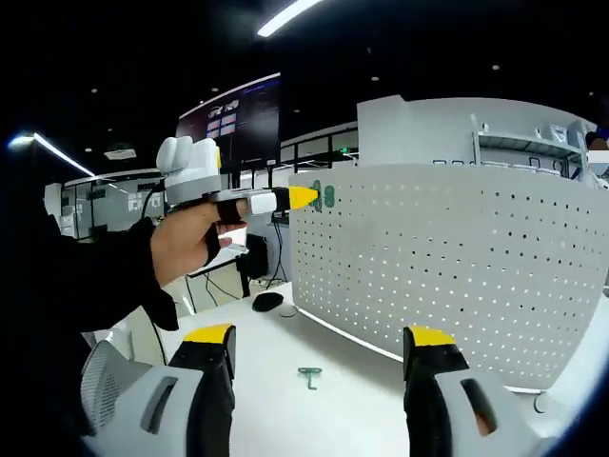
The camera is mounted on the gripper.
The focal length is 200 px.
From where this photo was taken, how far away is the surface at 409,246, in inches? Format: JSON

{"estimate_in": 11.8}

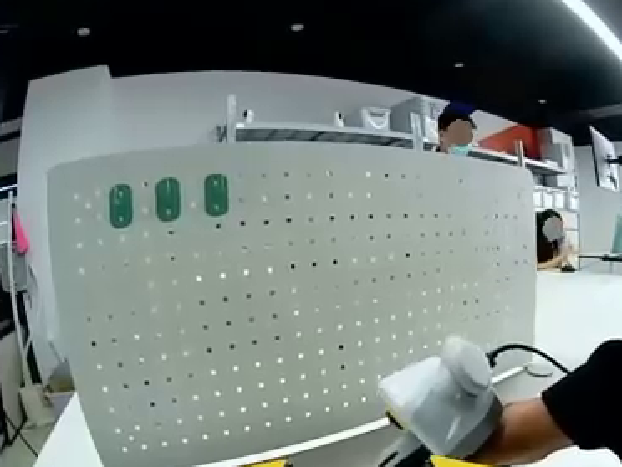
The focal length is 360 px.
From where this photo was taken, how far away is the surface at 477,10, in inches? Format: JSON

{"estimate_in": 89.1}

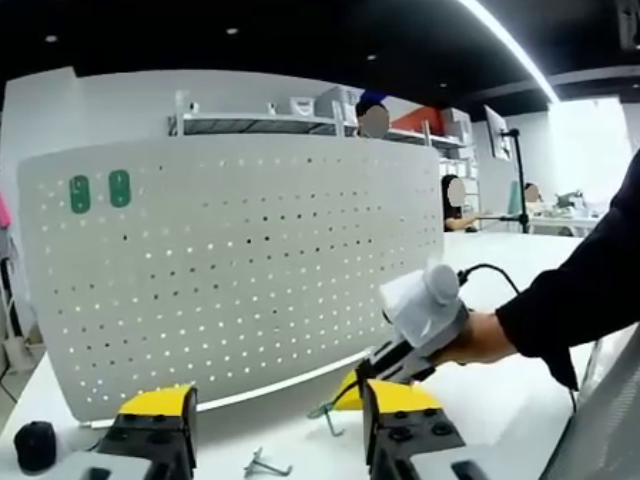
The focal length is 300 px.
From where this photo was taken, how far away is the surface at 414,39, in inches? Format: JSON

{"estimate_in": 107.6}

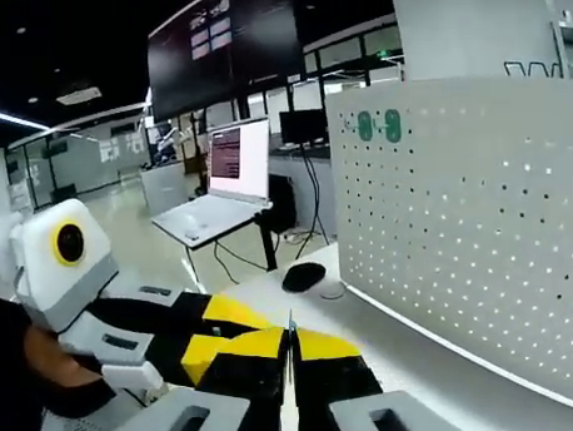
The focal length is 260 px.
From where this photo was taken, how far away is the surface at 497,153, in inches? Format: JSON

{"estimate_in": 8.1}

